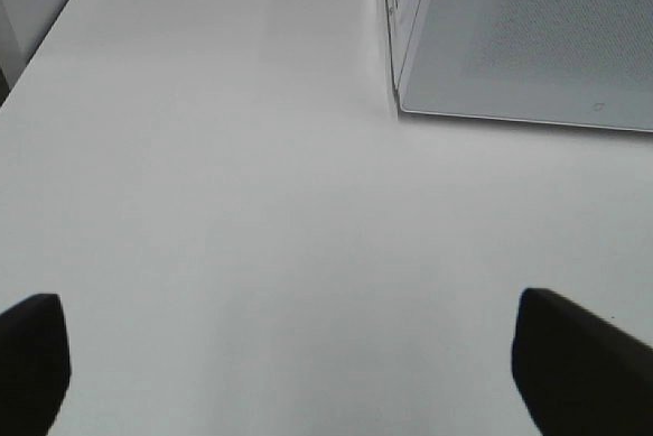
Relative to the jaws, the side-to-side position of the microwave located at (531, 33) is 19.5 cm to the right.
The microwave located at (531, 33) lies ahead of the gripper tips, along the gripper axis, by 35.3 cm.
